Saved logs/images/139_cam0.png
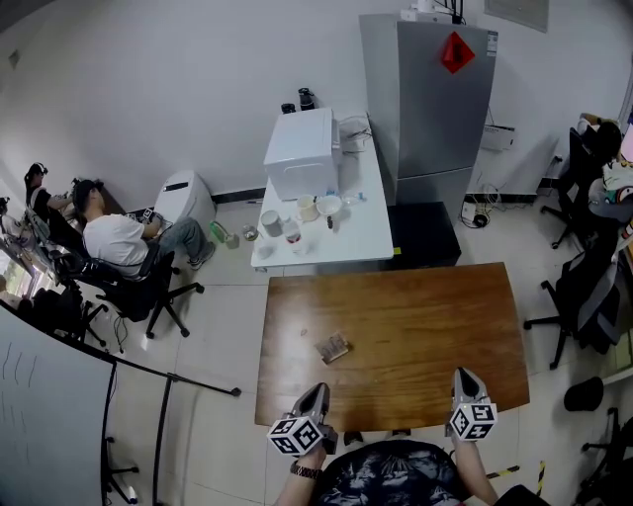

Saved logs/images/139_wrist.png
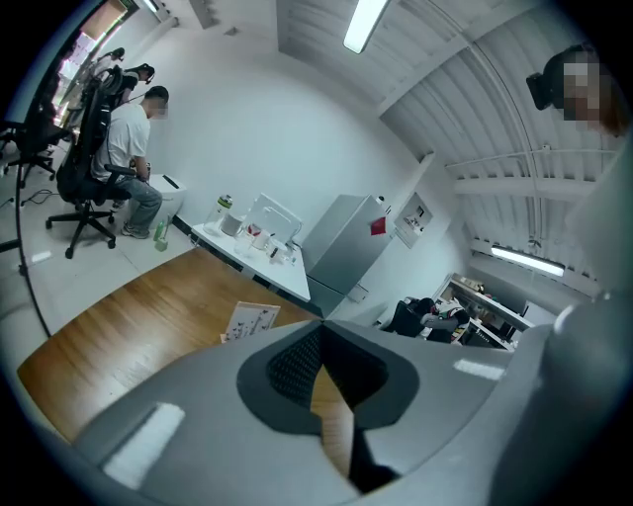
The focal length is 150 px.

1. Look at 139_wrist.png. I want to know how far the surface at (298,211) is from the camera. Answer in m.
1.60
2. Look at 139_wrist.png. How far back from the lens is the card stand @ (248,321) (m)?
0.24
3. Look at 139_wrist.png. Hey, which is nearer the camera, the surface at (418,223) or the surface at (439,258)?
surface at (418,223)
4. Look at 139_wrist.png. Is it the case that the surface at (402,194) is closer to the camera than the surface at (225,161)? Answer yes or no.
No.
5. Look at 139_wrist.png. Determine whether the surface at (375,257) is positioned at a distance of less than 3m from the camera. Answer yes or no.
Yes.
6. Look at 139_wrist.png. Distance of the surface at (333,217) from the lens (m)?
1.40
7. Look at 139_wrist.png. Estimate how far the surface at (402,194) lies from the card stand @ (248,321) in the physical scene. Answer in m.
2.12
